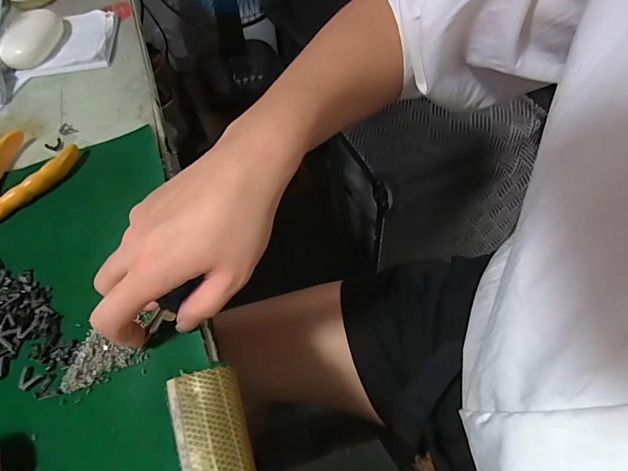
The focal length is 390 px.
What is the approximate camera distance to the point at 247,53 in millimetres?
993

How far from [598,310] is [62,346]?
11.95 inches

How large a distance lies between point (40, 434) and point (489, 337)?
0.273m

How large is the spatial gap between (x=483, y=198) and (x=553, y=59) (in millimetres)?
753

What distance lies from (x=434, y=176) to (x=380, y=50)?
0.688 meters

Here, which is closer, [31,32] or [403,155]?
[31,32]

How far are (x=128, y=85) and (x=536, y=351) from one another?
0.441 m

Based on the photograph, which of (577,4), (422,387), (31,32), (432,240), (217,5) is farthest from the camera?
(432,240)

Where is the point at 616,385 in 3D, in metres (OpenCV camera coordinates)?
(0.127, 0.063, 0.178)

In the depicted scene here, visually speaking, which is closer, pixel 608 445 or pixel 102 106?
pixel 608 445

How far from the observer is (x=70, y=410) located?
9.13 inches

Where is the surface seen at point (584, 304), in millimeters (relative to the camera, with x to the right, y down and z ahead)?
(120, 30, 185)

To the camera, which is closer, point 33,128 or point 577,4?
point 577,4

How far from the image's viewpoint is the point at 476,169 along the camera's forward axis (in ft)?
3.049

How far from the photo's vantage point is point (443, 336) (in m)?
0.376

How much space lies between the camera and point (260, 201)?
21.5 centimetres

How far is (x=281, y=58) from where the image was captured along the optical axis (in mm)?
1013

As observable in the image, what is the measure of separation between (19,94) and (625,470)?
22.51 inches

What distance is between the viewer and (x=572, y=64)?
19.0 cm

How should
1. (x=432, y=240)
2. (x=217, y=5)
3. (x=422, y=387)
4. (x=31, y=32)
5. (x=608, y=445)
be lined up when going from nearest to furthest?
(x=608, y=445) < (x=422, y=387) < (x=31, y=32) < (x=217, y=5) < (x=432, y=240)

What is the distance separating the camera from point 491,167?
3.078 ft

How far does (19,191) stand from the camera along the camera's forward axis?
1.030 ft

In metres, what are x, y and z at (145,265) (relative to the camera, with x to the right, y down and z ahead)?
(-0.091, 0.016, 0.205)
